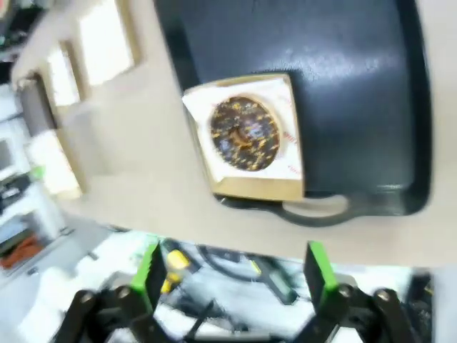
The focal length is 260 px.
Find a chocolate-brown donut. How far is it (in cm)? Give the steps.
Position in the image: (244, 133)
Endpoints: (244, 96), (244, 170)
Span in the image = 170 - 96 = 74 px
True span ≈ 8.9 cm
Distance from the camera = focal length · true span / span in the image = 260 · 8.9 / 74 = 31.3 cm
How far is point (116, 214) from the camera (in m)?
0.627
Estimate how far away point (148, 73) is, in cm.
36.3
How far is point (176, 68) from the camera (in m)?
0.306
